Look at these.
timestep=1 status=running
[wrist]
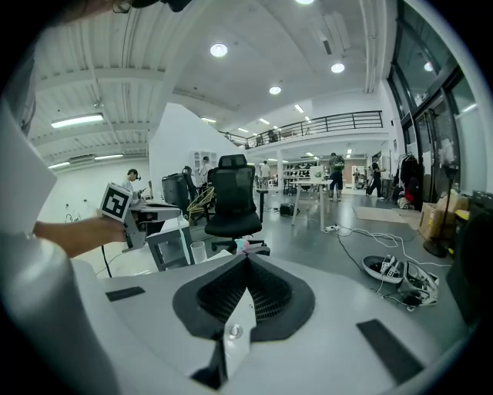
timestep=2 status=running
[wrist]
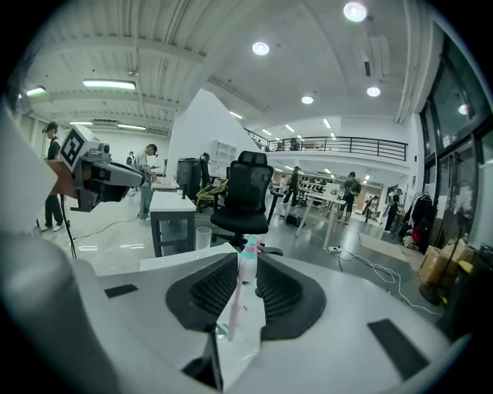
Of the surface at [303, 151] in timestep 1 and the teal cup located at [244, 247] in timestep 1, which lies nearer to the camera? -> The teal cup located at [244, 247] in timestep 1, by the look of it.
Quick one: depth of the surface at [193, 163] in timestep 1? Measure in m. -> Somewhere near 3.41 meters.
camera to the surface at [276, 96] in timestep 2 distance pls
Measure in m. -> Somewhere near 5.04 meters.
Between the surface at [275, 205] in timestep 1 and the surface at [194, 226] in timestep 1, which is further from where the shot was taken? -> the surface at [275, 205] in timestep 1
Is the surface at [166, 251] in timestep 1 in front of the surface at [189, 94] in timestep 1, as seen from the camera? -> Yes.
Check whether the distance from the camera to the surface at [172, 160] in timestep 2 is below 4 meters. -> Yes.
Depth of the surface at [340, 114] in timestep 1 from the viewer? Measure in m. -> It's roughly 3.72 meters from the lens.
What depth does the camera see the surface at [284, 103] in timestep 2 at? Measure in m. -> Approximately 5.40 meters.
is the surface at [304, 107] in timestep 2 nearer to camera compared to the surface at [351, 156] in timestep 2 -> No.
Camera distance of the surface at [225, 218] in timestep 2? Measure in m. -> I'd say 0.99 meters.
